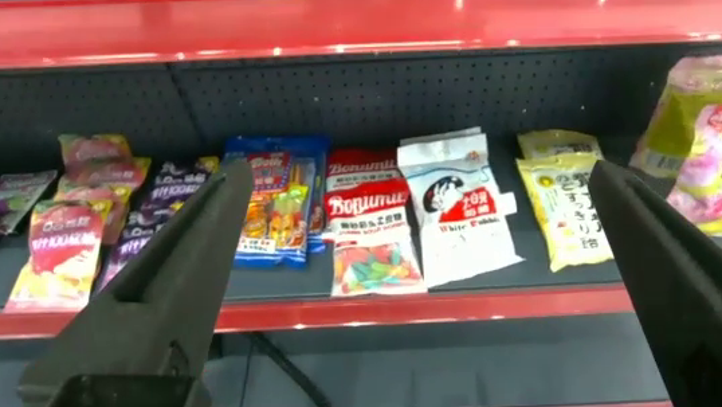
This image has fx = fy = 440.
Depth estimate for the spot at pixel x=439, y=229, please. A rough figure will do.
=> I'd say 24 in.
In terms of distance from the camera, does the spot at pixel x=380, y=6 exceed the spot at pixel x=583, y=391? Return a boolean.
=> false
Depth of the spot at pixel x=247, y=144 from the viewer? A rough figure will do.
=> The camera is 29 in from the spot at pixel x=247, y=144.
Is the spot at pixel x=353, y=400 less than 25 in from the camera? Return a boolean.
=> false
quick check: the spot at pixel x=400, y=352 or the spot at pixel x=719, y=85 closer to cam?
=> The closer one is the spot at pixel x=719, y=85.
